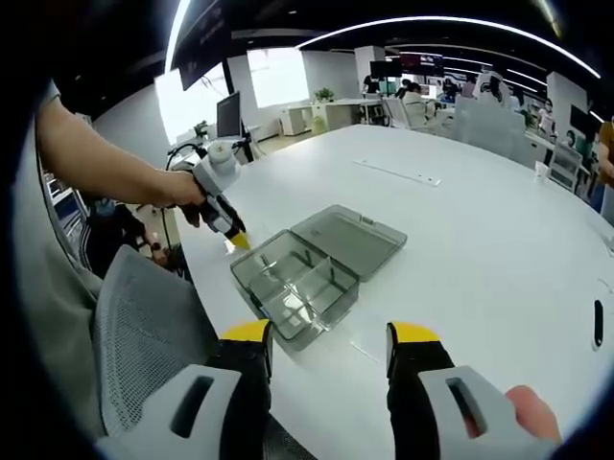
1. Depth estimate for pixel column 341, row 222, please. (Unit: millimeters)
369 mm
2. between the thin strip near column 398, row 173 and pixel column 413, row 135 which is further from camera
pixel column 413, row 135
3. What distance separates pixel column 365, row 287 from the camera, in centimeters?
28.3 cm
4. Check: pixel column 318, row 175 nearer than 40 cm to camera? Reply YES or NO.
NO
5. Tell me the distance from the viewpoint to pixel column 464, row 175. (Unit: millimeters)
509 mm
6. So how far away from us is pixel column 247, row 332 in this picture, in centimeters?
8.7 cm
